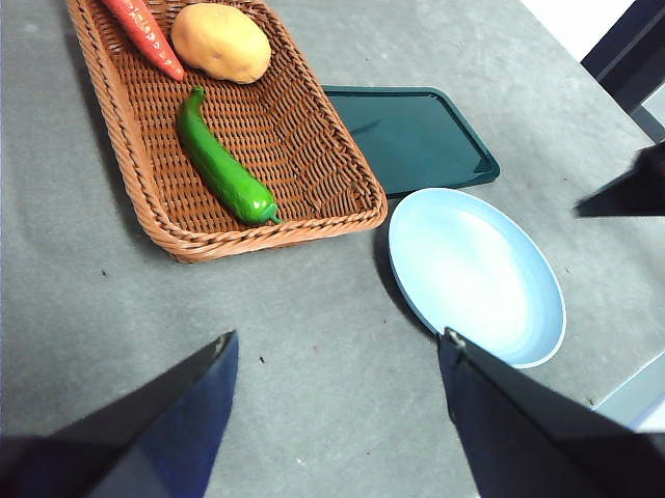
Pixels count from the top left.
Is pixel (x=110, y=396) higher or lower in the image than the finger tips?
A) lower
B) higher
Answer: A) lower
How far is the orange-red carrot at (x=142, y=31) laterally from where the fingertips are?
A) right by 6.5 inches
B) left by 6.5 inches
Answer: B) left by 6.5 inches
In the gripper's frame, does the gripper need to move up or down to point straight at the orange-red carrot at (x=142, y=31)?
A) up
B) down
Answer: A) up
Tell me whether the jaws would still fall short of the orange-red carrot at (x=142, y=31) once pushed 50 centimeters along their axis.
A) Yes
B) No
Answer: B) No
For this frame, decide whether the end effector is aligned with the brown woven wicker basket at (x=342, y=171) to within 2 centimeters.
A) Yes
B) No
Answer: A) Yes
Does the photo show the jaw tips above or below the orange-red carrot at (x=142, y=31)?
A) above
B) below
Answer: B) below
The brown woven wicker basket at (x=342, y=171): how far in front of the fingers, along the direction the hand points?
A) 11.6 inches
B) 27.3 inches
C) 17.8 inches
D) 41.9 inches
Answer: A) 11.6 inches
